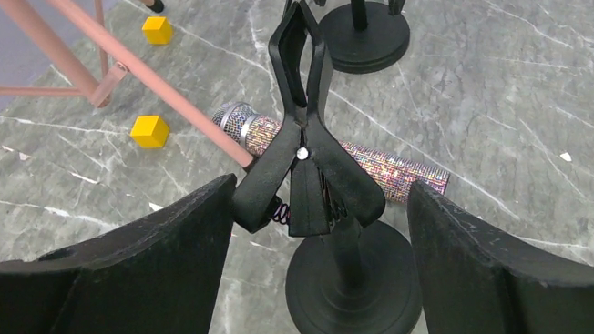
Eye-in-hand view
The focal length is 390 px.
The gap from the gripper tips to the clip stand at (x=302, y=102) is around 0.035 metres.
